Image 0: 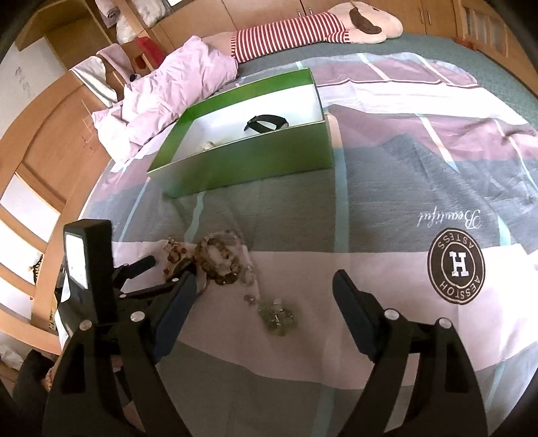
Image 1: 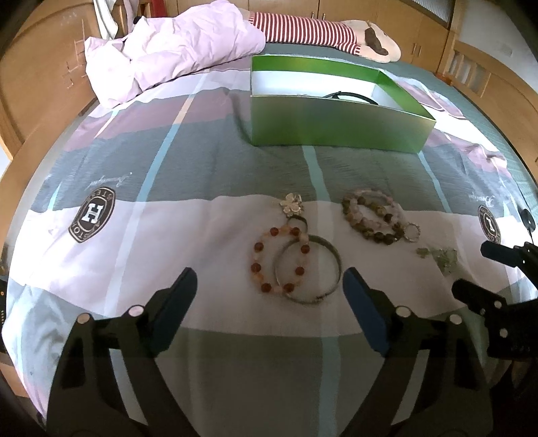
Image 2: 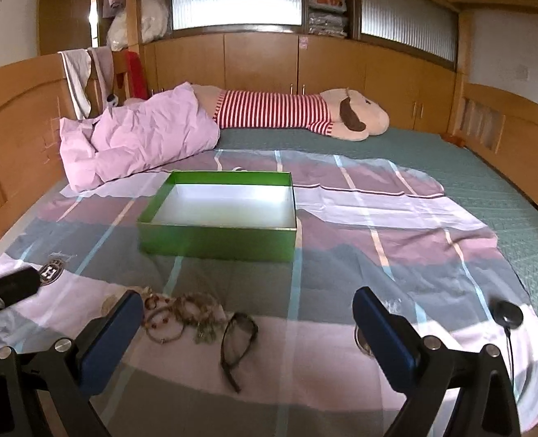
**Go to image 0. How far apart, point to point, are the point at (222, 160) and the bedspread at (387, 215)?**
20.8 cm.

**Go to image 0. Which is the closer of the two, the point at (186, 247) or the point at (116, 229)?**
The point at (186, 247).

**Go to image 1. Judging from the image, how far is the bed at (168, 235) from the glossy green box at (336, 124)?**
22.6 cm.

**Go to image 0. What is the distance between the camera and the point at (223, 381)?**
15.9 cm.

